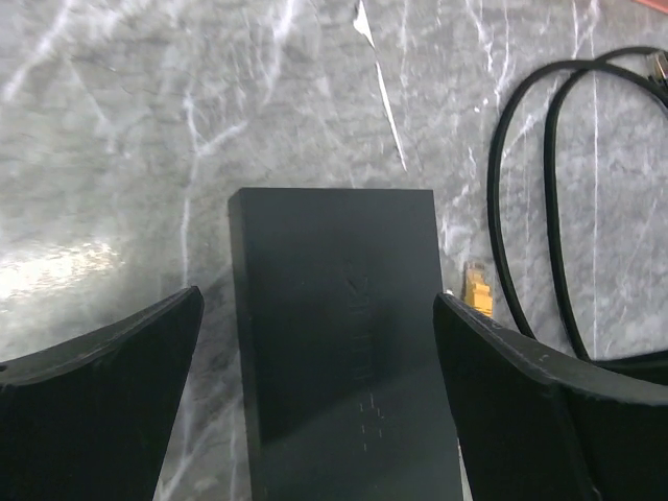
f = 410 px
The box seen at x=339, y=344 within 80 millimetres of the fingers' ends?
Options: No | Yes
Yes
